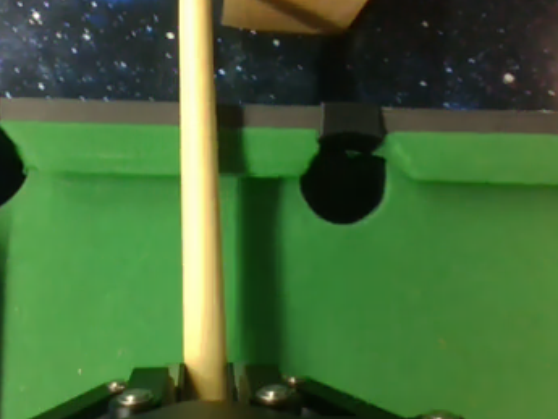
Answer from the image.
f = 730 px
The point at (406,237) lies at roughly 30.4 centimetres from the camera.
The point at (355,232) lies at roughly 30.2 centimetres from the camera.
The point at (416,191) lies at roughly 30.4 centimetres from the camera.
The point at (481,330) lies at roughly 30.7 centimetres from the camera.
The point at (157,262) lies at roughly 29.2 centimetres from the camera.
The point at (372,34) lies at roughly 35.9 centimetres from the camera.
